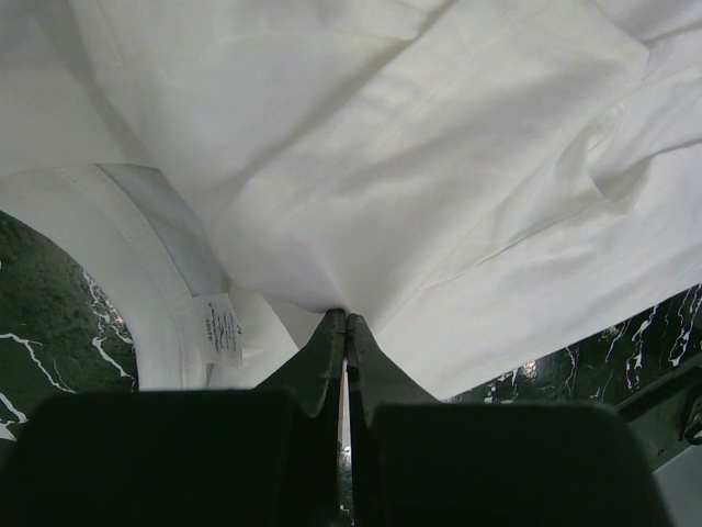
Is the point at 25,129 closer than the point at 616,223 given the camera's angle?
Yes

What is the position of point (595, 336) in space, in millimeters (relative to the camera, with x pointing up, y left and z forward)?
(-53, -186, 326)

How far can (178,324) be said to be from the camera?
18.1cm

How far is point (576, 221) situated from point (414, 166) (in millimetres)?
130

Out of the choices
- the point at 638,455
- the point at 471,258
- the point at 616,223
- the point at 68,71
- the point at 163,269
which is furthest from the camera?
the point at 616,223

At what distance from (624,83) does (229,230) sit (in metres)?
0.196

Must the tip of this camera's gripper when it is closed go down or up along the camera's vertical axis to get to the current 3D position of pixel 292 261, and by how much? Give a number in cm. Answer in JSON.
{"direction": "up", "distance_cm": 2.1}

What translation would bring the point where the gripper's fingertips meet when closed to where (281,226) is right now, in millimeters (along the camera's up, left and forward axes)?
(34, 25, 10)

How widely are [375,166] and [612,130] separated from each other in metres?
0.160

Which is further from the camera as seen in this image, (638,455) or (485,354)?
(485,354)

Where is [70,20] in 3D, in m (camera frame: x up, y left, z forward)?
(0.073, 0.084, 0.125)

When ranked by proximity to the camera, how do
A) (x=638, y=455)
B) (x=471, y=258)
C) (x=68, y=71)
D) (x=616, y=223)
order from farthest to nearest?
1. (x=616, y=223)
2. (x=471, y=258)
3. (x=68, y=71)
4. (x=638, y=455)

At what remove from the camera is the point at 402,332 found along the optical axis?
0.759 ft

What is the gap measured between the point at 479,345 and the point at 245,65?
20.2 cm

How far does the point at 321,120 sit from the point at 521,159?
9.3cm

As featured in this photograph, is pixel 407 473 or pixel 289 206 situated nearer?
pixel 407 473

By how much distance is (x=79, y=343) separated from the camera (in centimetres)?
16.8

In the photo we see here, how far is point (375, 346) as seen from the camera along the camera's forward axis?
0.110 metres

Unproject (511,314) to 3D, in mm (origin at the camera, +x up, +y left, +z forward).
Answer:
(-29, -98, 263)

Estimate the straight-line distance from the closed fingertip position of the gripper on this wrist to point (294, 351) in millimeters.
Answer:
64

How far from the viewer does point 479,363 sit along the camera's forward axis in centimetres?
27.0

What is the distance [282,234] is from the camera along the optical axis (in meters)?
0.159

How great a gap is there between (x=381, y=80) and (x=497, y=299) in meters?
0.146

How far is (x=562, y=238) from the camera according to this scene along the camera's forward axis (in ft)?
0.824

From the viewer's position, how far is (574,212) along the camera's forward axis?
9.83 inches

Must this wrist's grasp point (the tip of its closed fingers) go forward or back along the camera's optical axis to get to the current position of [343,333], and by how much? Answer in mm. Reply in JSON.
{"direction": "back", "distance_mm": 27}

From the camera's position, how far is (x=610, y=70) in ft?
0.645
